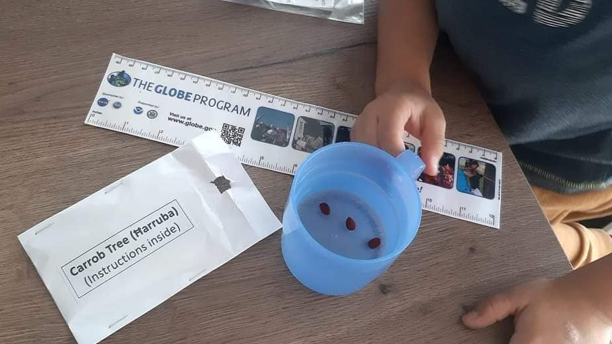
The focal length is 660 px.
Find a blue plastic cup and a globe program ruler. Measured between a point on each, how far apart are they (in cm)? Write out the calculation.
Blue plastic cup: pixel (350, 215), depth ≈ 44.1 cm
Globe program ruler: pixel (276, 132), depth ≈ 48.1 cm
Difference in the image plane ≈ 7.6 cm
Depth difference = 48.1 - 44.1 = 4.0 cm
Distance = √(difference in the image plane² + depth difference²) = √(7.6² + 4.0²) = 8.6 cm
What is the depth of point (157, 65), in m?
0.502
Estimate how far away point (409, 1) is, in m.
0.545
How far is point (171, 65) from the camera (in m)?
0.503
